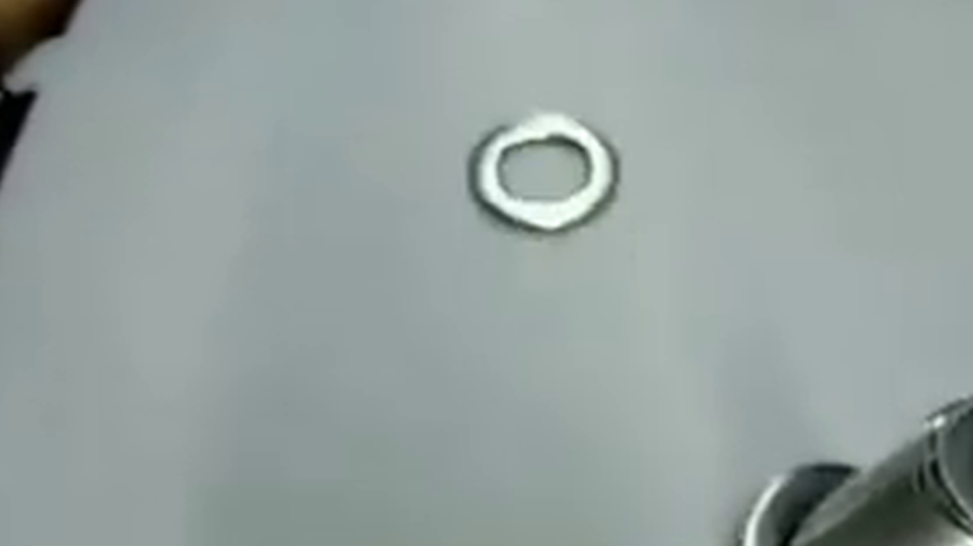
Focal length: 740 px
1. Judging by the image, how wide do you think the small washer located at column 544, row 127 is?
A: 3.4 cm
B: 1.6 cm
A: 3.4 cm
